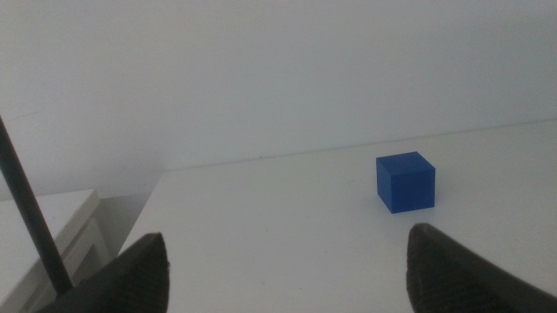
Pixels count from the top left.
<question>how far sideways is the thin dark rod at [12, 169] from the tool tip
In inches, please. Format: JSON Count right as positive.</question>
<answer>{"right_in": -10}</answer>
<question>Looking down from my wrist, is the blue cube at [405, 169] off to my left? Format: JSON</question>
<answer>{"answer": false}</answer>
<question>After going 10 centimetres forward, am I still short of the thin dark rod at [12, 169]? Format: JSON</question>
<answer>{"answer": true}</answer>
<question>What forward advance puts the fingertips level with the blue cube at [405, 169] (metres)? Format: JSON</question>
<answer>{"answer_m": 0.29}</answer>
